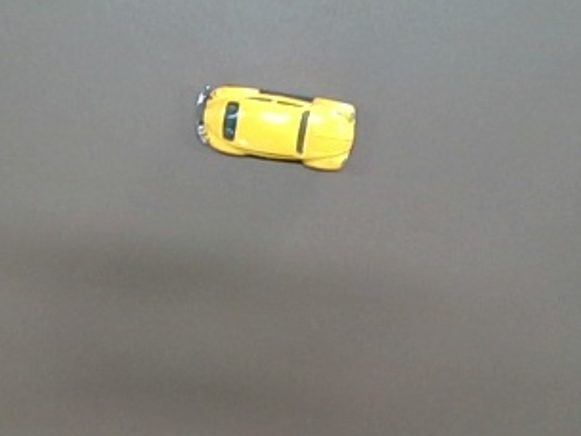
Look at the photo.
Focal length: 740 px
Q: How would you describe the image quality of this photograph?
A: Slightly soft and grainy.
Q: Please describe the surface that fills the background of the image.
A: It is a plain, greyish-brown surface with some darker, shadowy areas.
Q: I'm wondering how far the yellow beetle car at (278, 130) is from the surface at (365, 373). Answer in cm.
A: 20.8
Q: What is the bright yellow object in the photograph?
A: It is a toy car with a rounded, Beetle-like shape.
